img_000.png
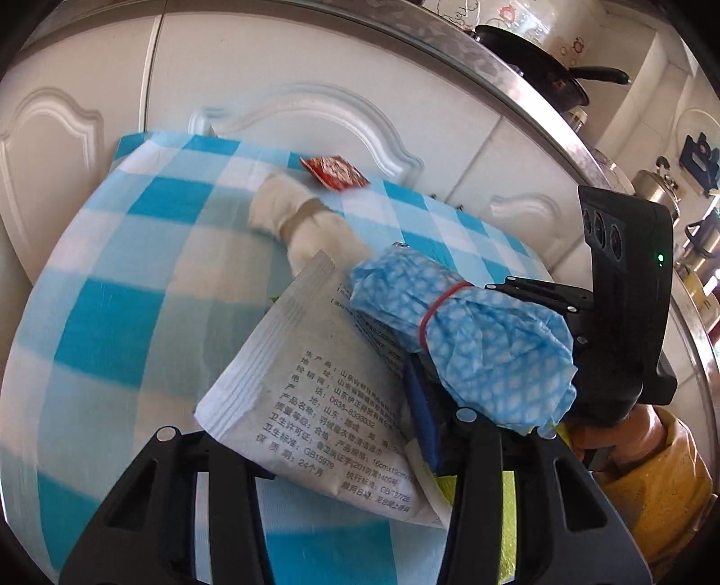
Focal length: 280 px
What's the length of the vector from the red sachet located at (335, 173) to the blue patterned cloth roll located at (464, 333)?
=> 20.5 cm
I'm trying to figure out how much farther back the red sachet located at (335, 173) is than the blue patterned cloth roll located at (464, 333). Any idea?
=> 15.1 cm
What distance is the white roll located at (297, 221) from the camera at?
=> 15.8 cm
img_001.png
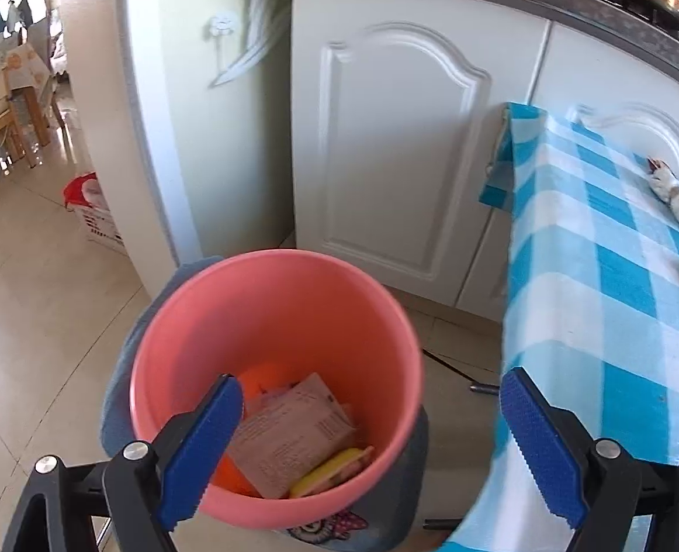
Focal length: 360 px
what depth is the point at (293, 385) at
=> 44.2 cm
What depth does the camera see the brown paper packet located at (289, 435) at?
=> 35.7 cm
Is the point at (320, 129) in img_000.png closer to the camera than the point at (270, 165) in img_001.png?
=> Yes
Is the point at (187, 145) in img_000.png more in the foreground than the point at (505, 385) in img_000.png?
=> No
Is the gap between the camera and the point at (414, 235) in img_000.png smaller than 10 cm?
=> No
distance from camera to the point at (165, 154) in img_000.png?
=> 19.0 cm
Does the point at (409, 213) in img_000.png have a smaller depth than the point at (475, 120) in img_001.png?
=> Yes
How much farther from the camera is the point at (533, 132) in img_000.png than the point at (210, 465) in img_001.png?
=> 19.0 cm
